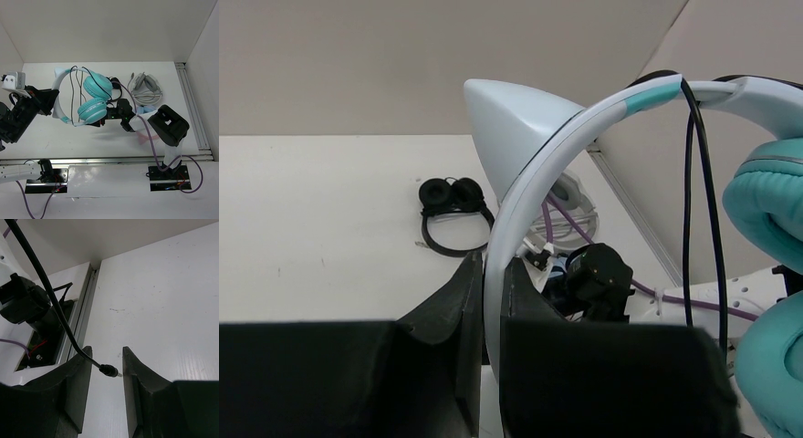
From the spot at 637,258 to the ear @ 511,123 it is 798 mm.
From the spot at 508,133 to the spot at 636,38 it is 872 mm.
Between the ear @ 511,123 and the spot at 714,177, the nearer to the camera turns out to be the ear @ 511,123.
